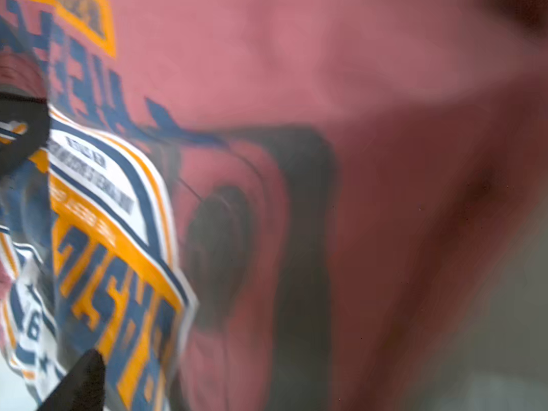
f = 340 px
What depth would a depth sensor at the camera report for pixel x=96, y=289? -> That's 131 millimetres.
Is pixel x=15, y=405 less than 120 millimetres out from the lens? -> no
So which is further, pixel x=8, y=323 or pixel x=500, y=324? -> Pixel x=8, y=323 is the farther one.
Which is closest to the camera between pixel x=96, y=374 and pixel x=112, y=382? -> Looks like pixel x=96, y=374.
depth of pixel x=76, y=141 -> That's 123 millimetres.
